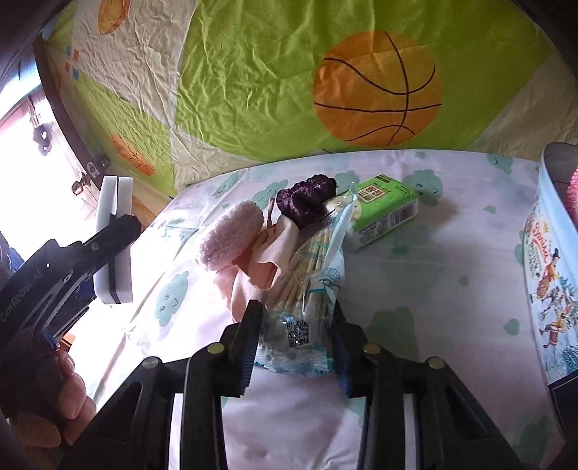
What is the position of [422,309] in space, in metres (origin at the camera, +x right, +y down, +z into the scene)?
(0.081, 0.037, 0.116)

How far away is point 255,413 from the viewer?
0.353ft

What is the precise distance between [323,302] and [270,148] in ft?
0.867

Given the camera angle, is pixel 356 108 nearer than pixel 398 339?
No

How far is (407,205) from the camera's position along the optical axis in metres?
0.154

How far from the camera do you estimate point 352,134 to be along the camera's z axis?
24.1 cm

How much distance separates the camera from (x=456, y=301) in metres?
0.108

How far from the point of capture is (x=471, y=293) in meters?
0.106

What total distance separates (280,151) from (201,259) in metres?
0.210

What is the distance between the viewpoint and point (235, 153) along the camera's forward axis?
0.325 m

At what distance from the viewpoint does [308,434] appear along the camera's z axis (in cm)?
9.0

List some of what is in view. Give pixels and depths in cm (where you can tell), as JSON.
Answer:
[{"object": "green tissue pack", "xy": [386, 206], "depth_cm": 15.3}, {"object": "sponge", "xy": [123, 277], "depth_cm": 10.5}, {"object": "pink cloth", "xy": [263, 263], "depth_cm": 16.0}, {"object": "printed round tin", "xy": [552, 274]}, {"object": "fluffy pink puff", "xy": [231, 235], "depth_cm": 17.2}, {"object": "dark purple scrunchie", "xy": [307, 199], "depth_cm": 18.3}]

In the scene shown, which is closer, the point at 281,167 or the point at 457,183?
the point at 457,183

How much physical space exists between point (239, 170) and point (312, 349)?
355mm

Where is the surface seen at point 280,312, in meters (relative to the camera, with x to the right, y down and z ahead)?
(-0.005, 0.032, 0.107)

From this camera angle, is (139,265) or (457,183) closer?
(457,183)

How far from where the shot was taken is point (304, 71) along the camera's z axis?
17.9 centimetres

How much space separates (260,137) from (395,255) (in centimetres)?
23.9
